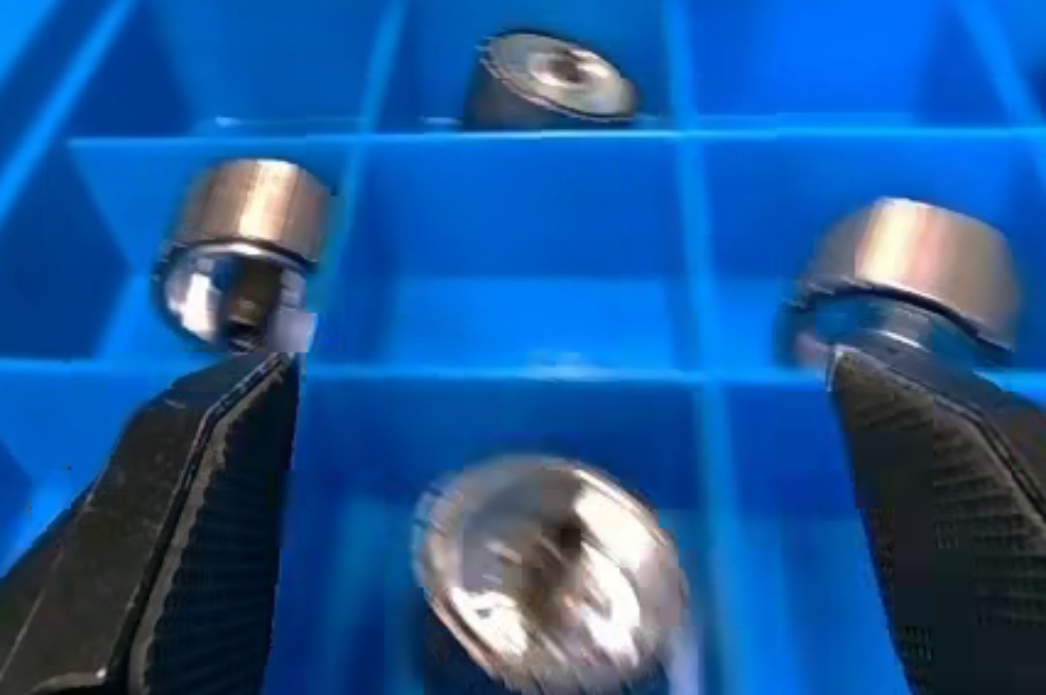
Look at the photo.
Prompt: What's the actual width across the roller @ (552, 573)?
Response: That'd be about 34 millimeters.

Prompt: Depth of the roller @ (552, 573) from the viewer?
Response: Maybe 122 millimeters.

